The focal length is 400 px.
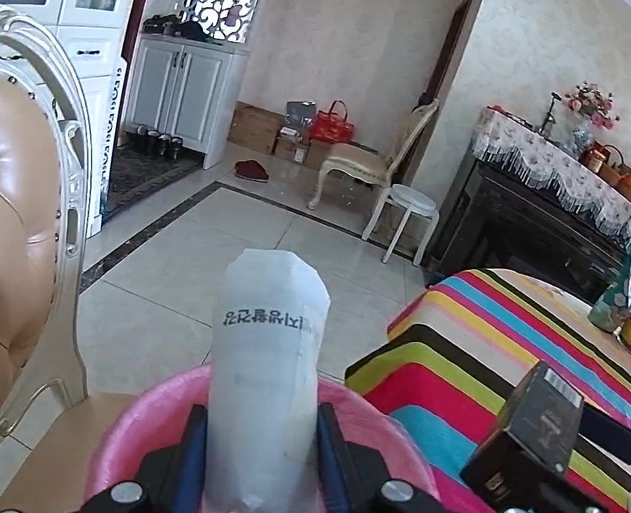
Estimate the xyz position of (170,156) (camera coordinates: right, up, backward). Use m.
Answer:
(-1.130, 0.832, -3.029)

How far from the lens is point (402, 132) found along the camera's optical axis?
3359 millimetres

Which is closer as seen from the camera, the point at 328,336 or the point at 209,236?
the point at 328,336

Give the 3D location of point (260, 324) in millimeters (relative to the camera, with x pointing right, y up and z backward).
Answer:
(-17, -21, -124)

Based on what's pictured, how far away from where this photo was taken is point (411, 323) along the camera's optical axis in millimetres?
554

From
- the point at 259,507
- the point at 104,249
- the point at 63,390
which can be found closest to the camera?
the point at 259,507

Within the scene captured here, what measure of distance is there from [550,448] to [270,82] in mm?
4369

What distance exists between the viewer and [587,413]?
0.614ft

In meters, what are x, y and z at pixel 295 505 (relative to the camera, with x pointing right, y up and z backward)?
(-0.004, -0.070, -0.098)

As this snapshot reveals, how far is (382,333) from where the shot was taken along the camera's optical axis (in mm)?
1923

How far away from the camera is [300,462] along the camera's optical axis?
105mm

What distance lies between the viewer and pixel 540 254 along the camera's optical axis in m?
2.54

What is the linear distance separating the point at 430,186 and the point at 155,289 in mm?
2042

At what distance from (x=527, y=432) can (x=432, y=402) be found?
267mm

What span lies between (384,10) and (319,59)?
875 millimetres

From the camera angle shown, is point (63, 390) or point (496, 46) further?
point (496, 46)

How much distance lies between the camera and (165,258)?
1847mm

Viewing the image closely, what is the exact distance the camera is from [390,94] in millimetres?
3858

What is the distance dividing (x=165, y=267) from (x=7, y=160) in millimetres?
1528

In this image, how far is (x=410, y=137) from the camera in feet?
9.01

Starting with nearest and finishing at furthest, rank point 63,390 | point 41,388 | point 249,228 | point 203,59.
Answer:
point 41,388
point 63,390
point 249,228
point 203,59

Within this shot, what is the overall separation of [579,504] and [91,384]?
131.0cm
